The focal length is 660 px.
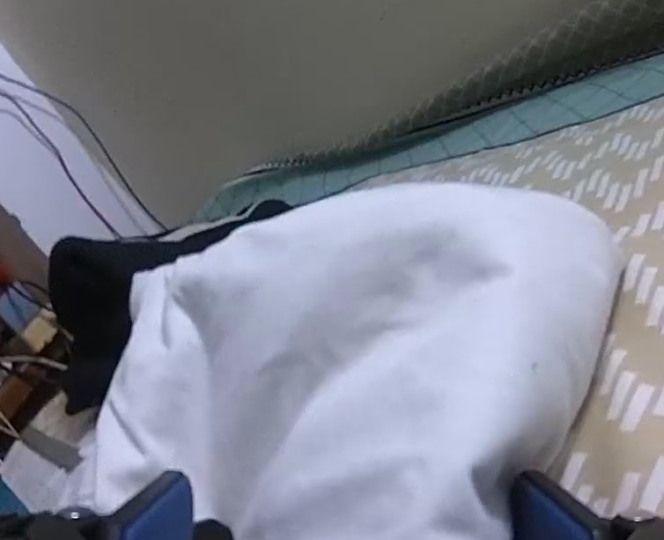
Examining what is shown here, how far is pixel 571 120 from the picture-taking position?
0.344 m

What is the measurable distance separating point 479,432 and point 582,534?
1.57 inches

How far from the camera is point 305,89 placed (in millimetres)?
584

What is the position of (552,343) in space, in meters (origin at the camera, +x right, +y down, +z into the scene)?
(0.055, 0.018, 0.157)

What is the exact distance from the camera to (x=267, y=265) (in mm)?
204

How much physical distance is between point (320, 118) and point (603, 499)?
0.502m

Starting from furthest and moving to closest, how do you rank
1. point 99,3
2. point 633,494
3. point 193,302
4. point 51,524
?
point 99,3 > point 193,302 > point 633,494 > point 51,524

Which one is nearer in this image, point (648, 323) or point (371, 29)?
point (648, 323)

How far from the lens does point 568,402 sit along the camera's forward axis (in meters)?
0.155

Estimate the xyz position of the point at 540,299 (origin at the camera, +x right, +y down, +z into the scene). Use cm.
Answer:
(5.3, 0.7, 16.1)

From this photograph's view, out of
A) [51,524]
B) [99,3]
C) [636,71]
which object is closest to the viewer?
[51,524]

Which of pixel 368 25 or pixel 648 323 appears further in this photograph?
pixel 368 25

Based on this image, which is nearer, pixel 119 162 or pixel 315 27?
pixel 315 27

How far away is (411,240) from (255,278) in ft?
0.180

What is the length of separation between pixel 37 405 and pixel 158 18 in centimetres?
51.9

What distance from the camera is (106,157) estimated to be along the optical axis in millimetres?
824

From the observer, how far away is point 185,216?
2.713ft

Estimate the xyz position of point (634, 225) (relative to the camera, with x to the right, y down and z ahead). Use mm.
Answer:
(109, -18, 220)

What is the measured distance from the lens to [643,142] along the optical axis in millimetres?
262

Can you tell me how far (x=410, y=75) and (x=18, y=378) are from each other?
0.625 m

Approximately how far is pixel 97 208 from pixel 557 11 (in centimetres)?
65.4

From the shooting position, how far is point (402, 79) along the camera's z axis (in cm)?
51.8

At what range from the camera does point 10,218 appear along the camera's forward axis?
2.603ft
